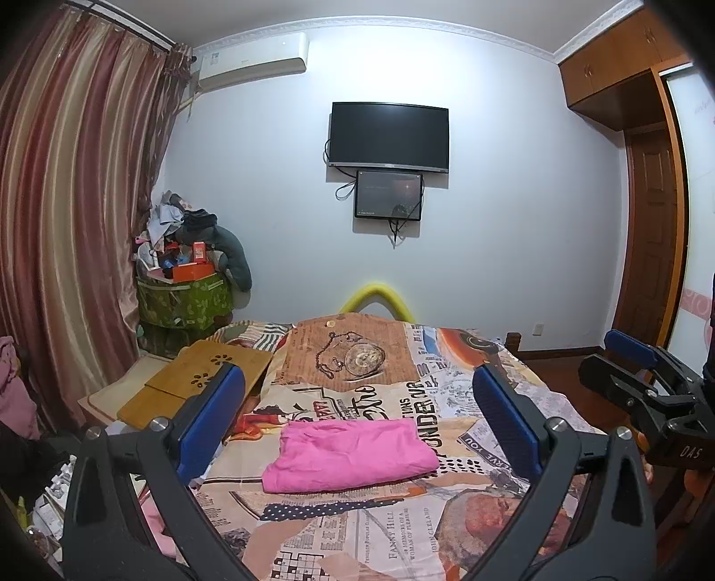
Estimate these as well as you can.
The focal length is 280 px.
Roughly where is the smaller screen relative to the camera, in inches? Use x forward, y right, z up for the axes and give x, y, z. 60.2, 6.7, 21.1
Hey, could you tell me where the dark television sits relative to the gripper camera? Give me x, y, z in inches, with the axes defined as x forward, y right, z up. 56.7, 7.1, 35.8
